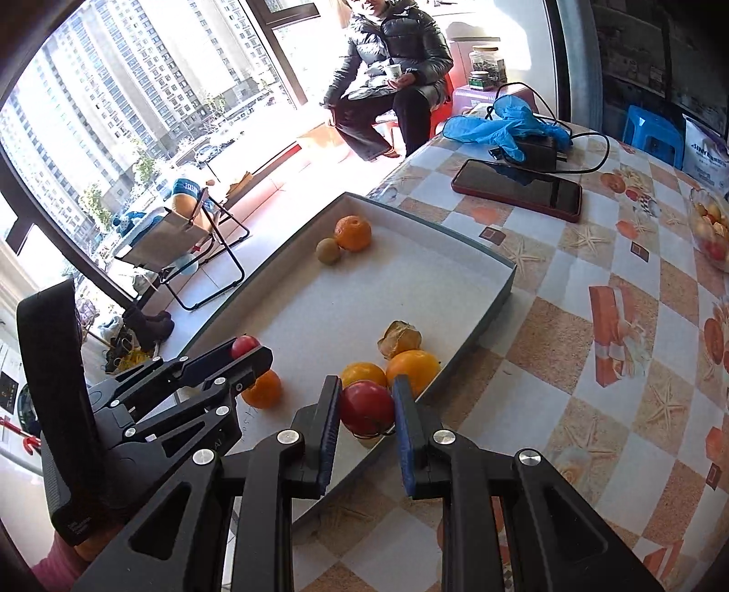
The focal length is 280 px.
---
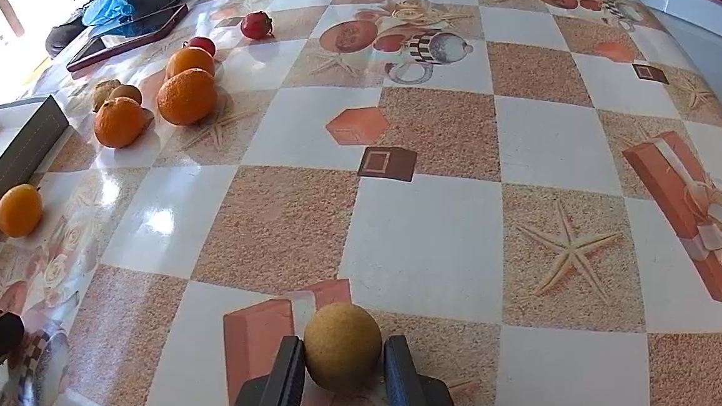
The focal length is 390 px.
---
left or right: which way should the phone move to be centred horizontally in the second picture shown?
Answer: Right.
